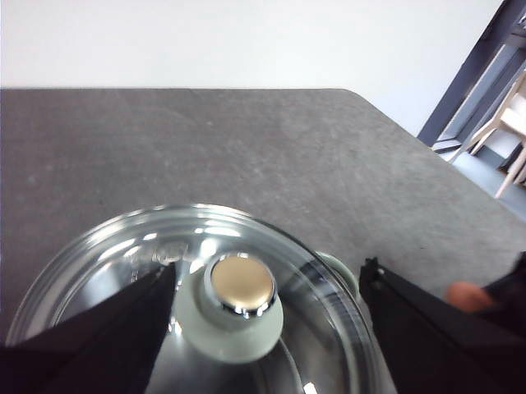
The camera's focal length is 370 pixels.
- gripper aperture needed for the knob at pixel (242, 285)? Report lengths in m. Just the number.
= 0.040
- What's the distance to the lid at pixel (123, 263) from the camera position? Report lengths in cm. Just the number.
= 29.9
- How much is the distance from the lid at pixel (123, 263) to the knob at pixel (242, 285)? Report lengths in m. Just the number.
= 0.125
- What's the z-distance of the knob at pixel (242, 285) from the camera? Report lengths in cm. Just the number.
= 22.3
